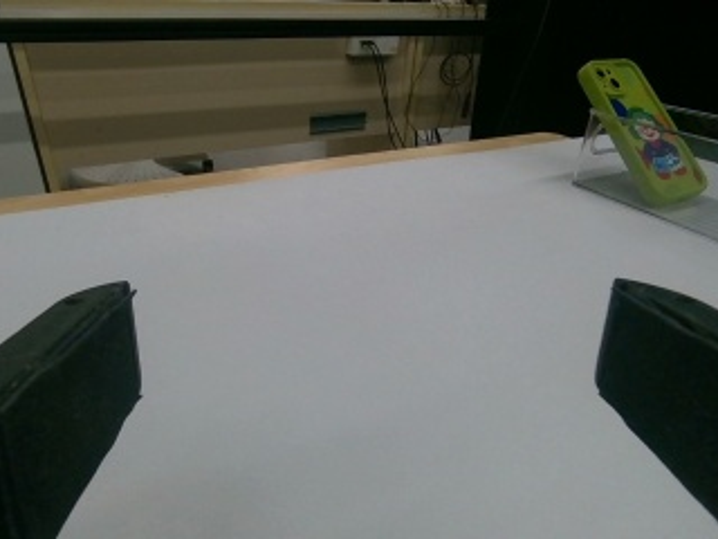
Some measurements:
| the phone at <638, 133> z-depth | 17.7 inches |
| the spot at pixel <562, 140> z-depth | 28.1 inches |
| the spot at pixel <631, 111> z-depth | 19.0 inches |
